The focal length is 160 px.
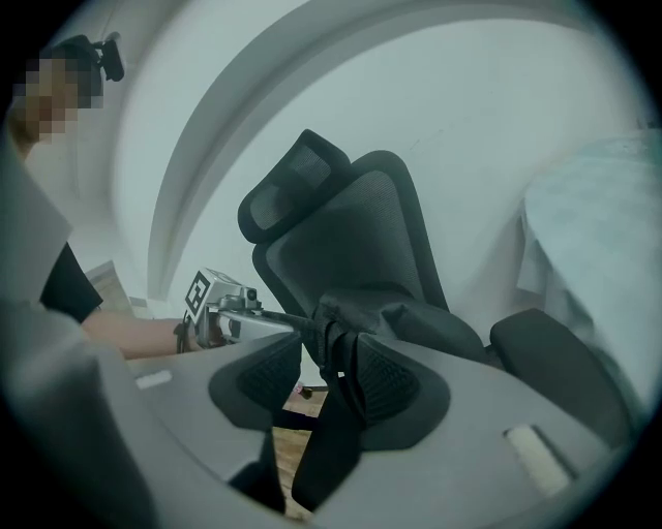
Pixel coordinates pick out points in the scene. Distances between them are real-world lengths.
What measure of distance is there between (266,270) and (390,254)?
409 mm

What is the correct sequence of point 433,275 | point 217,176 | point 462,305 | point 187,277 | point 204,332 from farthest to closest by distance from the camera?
point 187,277 > point 217,176 > point 462,305 > point 433,275 > point 204,332

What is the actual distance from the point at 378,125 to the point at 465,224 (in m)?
0.375

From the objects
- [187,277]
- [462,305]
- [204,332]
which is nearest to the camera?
[204,332]

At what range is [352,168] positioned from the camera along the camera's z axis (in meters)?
0.334

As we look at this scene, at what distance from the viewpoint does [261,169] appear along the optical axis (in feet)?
1.537

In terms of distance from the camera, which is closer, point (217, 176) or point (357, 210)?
point (357, 210)

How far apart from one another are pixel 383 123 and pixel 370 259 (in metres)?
0.384

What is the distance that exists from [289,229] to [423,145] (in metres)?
0.457

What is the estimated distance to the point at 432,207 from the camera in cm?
38.1

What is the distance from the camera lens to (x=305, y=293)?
50.5 centimetres

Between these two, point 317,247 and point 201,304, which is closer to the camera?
point 201,304

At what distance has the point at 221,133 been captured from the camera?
0.441m

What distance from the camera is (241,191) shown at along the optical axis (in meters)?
0.517

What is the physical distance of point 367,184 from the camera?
1.121 feet

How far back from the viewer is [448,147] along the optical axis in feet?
1.020

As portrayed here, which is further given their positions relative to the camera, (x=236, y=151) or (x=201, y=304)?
(x=236, y=151)

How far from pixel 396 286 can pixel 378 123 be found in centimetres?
44.8

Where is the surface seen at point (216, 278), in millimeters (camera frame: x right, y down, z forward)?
(-151, 22, 177)

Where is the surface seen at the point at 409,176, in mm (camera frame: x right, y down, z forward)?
(156, -173, 274)

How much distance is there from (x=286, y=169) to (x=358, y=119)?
254 millimetres

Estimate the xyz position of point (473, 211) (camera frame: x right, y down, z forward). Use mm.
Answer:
(404, -144, 345)

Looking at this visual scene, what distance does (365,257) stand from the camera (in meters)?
0.396
